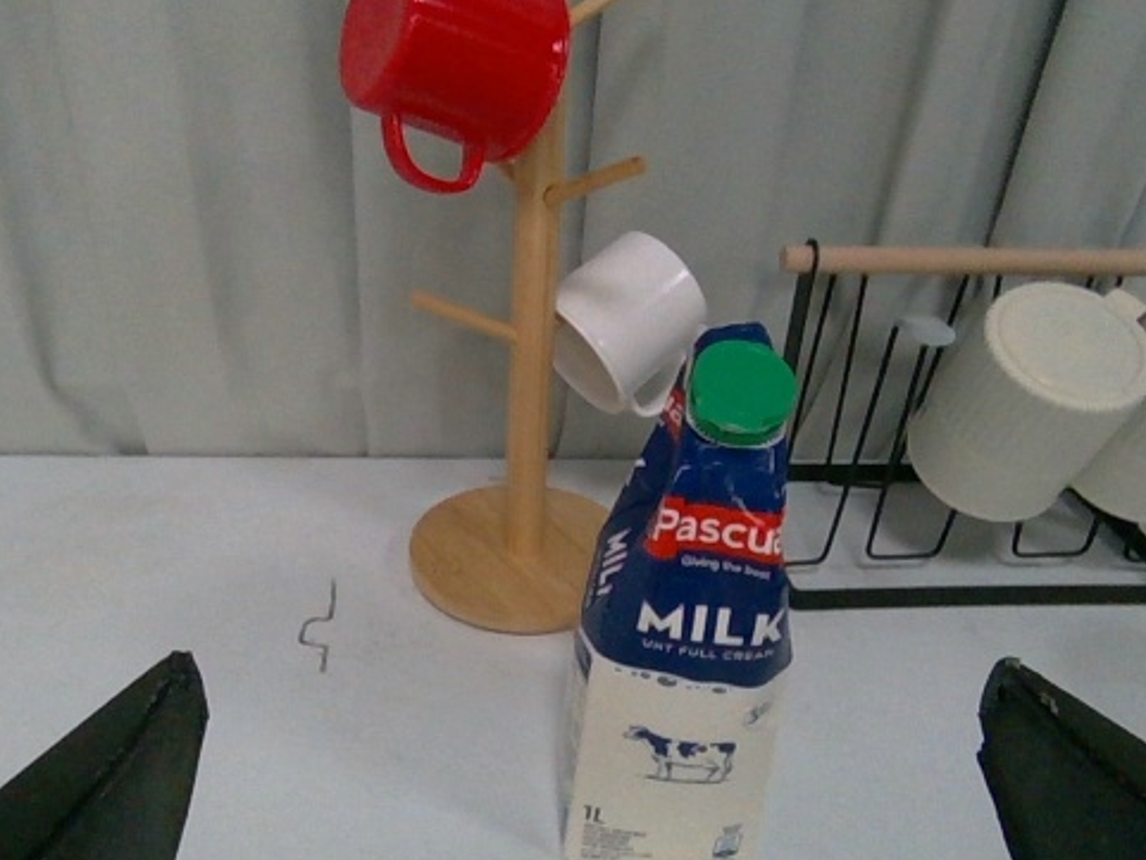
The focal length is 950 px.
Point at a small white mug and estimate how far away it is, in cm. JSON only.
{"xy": [1037, 389], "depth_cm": 41.0}
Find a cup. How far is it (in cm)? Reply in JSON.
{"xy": [453, 44], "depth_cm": 34.6}
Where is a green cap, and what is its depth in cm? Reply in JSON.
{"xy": [739, 379], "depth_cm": 27.4}
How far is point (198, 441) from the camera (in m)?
0.614
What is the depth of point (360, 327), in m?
0.558
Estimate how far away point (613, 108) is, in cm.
47.7
